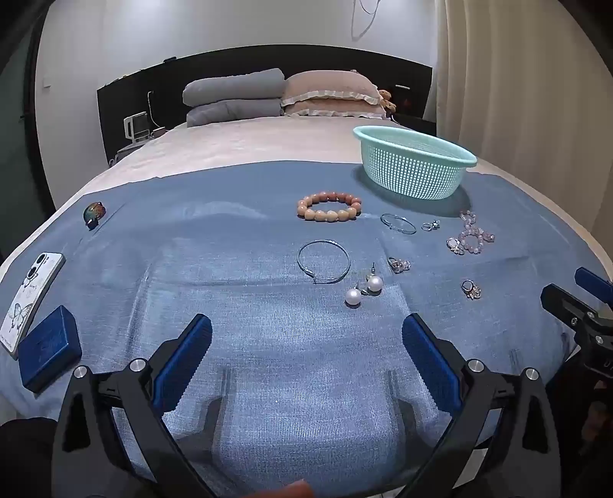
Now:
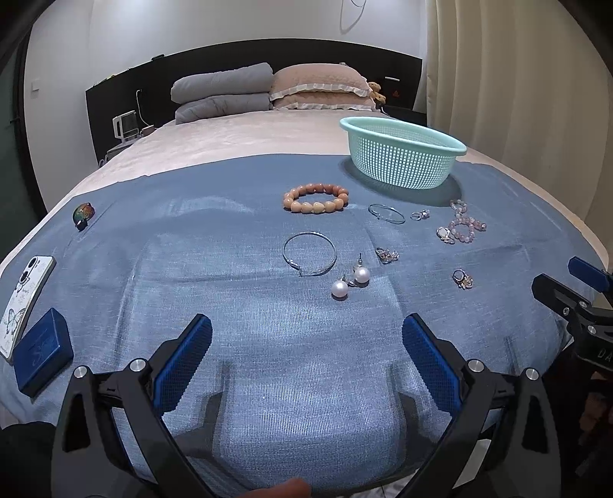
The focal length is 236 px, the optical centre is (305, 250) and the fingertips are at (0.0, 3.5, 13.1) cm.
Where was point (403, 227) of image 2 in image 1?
[414, 237]
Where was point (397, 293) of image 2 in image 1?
[408, 302]
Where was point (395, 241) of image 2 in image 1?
[406, 251]
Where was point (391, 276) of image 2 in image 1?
[403, 285]
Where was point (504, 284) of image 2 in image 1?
[511, 295]
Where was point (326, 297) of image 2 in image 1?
[340, 304]
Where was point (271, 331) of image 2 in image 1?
[285, 337]
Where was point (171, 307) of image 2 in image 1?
[185, 310]
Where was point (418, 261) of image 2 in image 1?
[428, 271]
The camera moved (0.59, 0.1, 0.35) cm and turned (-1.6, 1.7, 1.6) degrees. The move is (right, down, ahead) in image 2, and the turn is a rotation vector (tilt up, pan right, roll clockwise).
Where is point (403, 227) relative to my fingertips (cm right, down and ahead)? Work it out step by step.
Same point in image 1: (414, 237)
Lens distortion: small
Corrected for the turn = (414, 237) rotated by (1.6, -1.7, -1.6) degrees = (405, 228)
Disparity in x = 405 - 403 = 2 px, too small to triangulate
Depth by eye ≈ 22.8 cm
Right of the camera ≈ 10.0 cm
Down from the camera ≈ -2.3 cm
From the fingertips = (right, down, depth) - fingertips = (10.0, -2.3, 22.8) - (0.0, 3.5, 13.1) = (10.0, -5.8, 9.7) cm
Between the fingers? no
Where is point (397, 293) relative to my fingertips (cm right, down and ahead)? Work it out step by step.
Same point in image 1: (408, 302)
Lens distortion: small
Corrected for the turn = (408, 302) rotated by (1.6, -1.7, -1.6) degrees = (401, 292)
Disparity in x = 401 - 397 = 4 px, too small to triangulate
Depth by eye ≈ 16.4 cm
Right of the camera ≈ 6.8 cm
Down from the camera ≈ 3.2 cm
From the fingertips = (right, down, depth) - fingertips = (6.8, 3.2, 16.4) - (0.0, 3.5, 13.1) = (6.8, -0.3, 3.3) cm
Between the fingers? no
